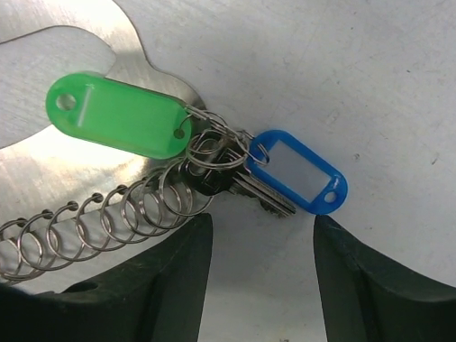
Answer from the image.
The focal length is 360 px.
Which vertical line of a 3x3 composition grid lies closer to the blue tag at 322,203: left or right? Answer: right
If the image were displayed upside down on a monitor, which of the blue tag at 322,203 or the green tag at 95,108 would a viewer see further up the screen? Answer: the blue tag
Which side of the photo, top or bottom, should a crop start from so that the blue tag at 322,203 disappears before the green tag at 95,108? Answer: bottom
